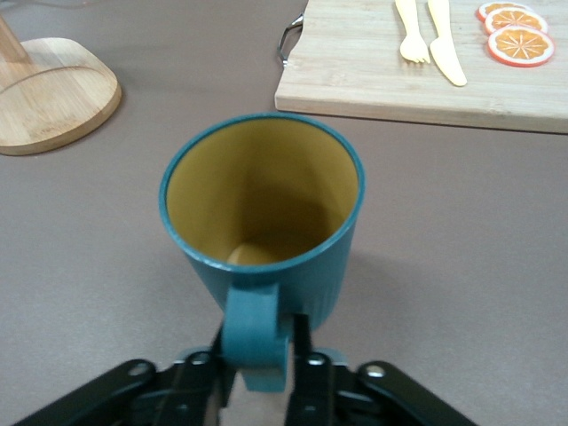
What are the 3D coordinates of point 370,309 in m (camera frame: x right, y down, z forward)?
(0.049, 0.054, 0.202)

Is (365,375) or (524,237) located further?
(524,237)

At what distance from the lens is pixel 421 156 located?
27.4 cm

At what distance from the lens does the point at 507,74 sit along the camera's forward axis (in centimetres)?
30.6

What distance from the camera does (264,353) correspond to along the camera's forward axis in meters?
0.112

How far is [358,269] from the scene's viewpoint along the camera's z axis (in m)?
0.218

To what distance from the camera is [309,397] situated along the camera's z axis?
93 mm

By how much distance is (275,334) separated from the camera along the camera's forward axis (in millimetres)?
114

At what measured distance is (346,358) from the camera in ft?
0.610

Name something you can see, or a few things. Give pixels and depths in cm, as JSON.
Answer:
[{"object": "loop handle", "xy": [254, 336], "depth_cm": 11.2}, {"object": "cup", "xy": [266, 205], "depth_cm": 19.9}]

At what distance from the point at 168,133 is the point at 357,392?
0.891 ft

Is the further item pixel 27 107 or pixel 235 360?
pixel 27 107

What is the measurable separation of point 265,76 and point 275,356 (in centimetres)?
30.8

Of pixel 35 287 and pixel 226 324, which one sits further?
pixel 35 287

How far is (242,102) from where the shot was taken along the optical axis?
0.330m

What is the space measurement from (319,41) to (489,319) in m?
0.305

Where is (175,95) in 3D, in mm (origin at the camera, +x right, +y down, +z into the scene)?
(-112, -122, 344)

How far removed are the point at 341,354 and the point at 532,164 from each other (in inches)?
8.44
